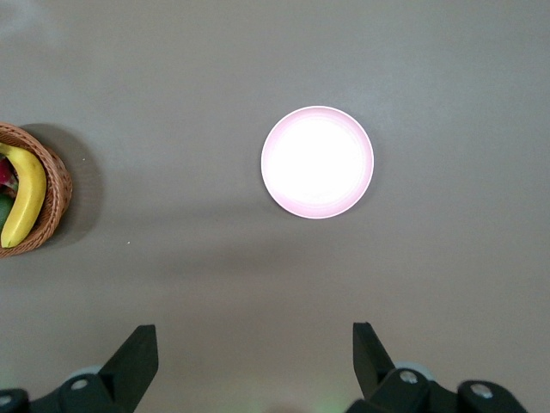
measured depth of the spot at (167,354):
70.0 cm
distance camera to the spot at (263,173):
59.7 cm
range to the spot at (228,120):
60.9 cm
